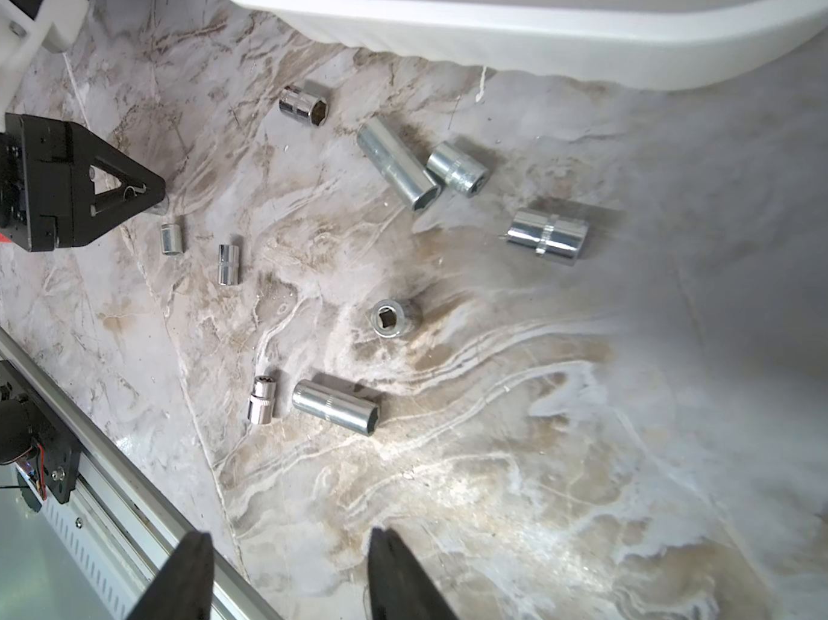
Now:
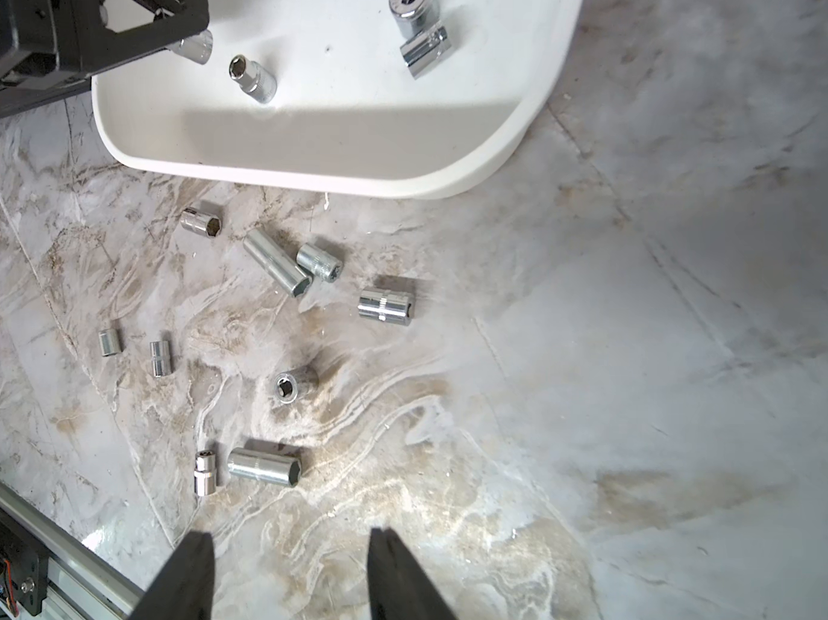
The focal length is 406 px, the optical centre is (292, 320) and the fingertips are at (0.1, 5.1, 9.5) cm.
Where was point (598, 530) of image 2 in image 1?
[802, 576]
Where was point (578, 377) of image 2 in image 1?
out of view
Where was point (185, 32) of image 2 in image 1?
out of view
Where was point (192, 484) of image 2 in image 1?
[245, 409]
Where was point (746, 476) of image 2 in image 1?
out of view
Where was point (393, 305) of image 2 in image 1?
[563, 235]
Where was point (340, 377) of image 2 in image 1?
[453, 319]
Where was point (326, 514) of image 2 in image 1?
[401, 474]
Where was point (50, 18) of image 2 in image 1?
out of view
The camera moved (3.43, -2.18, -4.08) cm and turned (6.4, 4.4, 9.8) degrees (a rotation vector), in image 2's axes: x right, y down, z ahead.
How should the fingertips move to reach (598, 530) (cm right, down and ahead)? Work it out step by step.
In image 1: (802, 576)
Lens distortion: small
With the camera's turn undone = (802, 576) rotated by (-6.4, -4.4, -9.8) degrees = (794, 527)
Disparity in x = 794 - 598 = 196 px
Pixels from centre = 794 - 292 = 502 px
Depth = (focal length × move right - pixels from centre × move ahead) / disparity = (406 × 3.43 - 502 × (-4.08)) / 196 = (1392.58 - (-2048.16)) / 196 = 3440.74 / 196 = 17.6 cm
Right of the camera ≈ 13.3 cm
Down from the camera ≈ 8.5 cm
From the fingertips = (right, down, depth) - fingertips = (13.3, 8.5, 17.6) - (0.1, 5.1, 9.5) = (13.2, 3.4, 8.1) cm
Between the fingers? no
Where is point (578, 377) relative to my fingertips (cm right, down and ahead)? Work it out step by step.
In image 1: out of view, so can't triangulate
Depth by eye ≈ 17.9 cm
Right of the camera = (x - centre x) × depth / focal length = (578 - 292) × 17.9 / 406 = 12.6 cm
Down from the camera = (y - centre y) × depth / focal length = (377 - 320) × 17.9 / 406 = 2.5 cm
From the fingertips = (right, down, depth) - fingertips = (12.6, 2.5, 17.9) - (0.1, 5.1, 9.5) = (12.5, -2.6, 8.4) cm
Between the fingers? no
